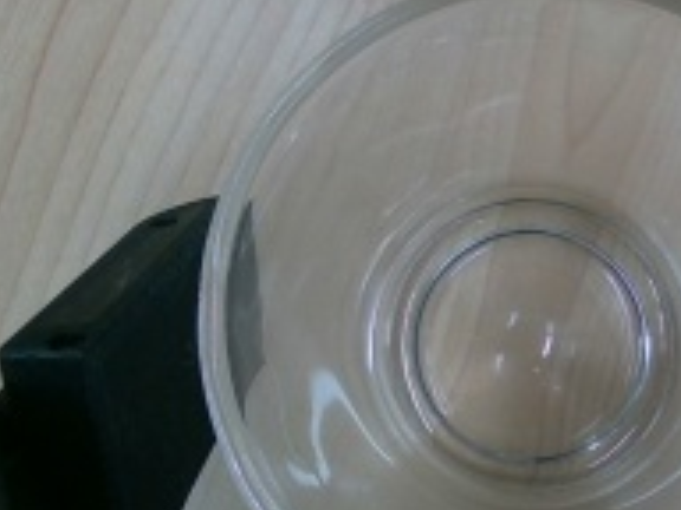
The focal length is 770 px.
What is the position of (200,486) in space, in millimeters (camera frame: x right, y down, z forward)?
(-28, 48, 169)

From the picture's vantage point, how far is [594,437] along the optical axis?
0.477 feet

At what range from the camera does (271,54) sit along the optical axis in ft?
0.60

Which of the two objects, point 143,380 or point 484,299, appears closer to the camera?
point 143,380

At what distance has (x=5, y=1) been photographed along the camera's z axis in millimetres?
199

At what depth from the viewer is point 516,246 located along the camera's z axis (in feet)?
0.52

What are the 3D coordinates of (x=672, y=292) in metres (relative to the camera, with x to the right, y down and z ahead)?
(0.063, 0.007, 0.140)

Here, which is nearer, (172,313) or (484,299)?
(172,313)

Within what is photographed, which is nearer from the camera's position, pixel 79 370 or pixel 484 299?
pixel 79 370

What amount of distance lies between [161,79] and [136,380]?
123 millimetres

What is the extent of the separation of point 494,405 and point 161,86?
4.15 inches

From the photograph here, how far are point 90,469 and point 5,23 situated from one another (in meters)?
0.16

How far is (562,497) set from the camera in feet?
0.44

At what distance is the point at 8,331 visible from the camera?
0.603ft

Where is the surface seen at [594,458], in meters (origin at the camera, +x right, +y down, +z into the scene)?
(0.048, 0.039, 0.141)

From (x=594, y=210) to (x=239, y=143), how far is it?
3.19 inches

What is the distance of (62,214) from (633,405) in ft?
0.43

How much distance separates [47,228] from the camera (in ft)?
0.61

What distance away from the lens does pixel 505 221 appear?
156 millimetres

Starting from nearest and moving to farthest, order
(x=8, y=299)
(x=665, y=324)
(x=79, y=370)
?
(x=79, y=370) → (x=665, y=324) → (x=8, y=299)

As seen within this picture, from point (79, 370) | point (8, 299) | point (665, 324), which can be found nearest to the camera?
point (79, 370)

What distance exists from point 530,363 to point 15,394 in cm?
10.6

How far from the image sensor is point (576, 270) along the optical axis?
0.15m
